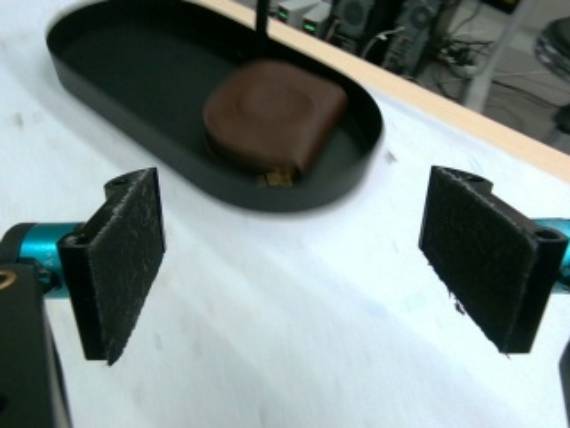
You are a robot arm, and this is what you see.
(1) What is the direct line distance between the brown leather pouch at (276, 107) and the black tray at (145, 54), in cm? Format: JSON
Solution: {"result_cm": 16.4}
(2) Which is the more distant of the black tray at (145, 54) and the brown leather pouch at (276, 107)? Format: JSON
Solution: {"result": "black tray"}
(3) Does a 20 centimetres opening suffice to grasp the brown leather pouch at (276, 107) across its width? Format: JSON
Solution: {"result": true}
